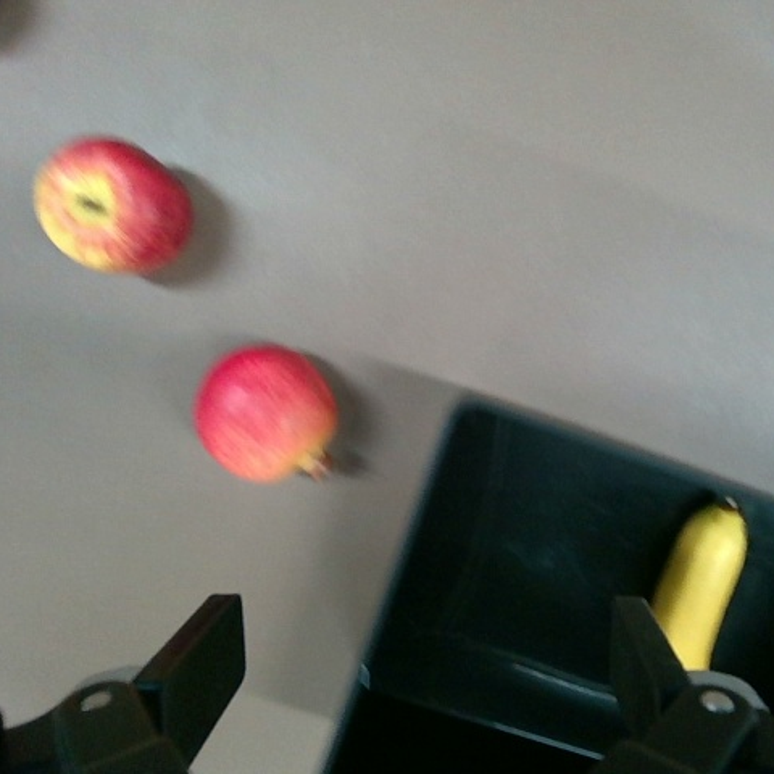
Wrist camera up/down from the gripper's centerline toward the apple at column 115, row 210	up
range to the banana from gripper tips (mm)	274
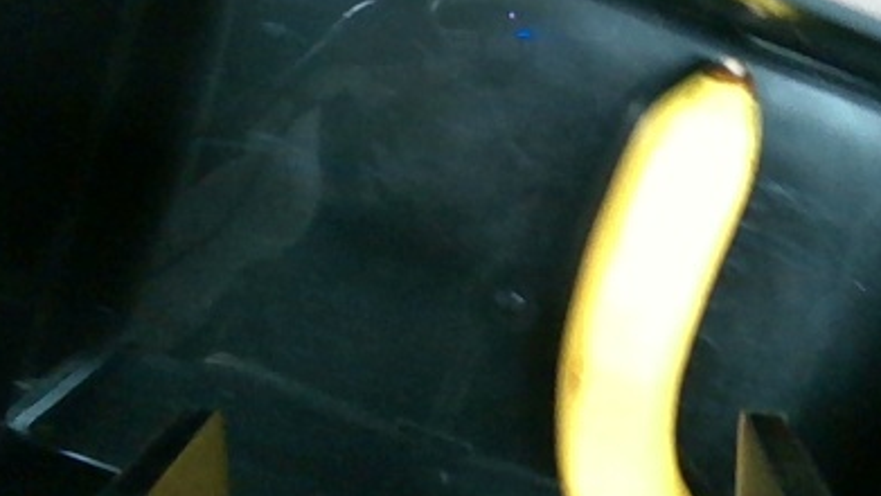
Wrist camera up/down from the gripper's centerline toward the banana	up
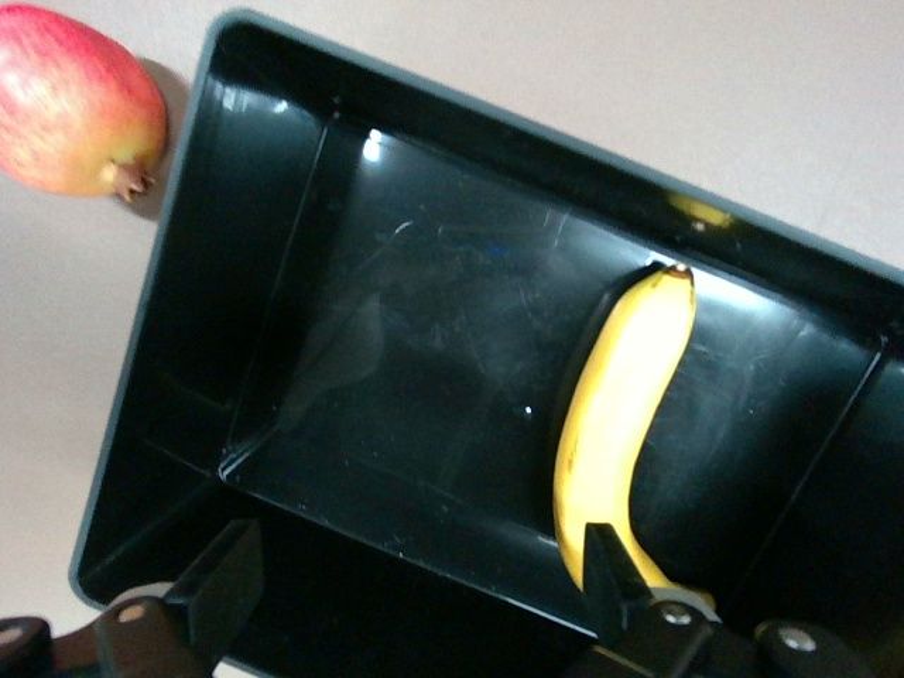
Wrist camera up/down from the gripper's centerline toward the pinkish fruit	up
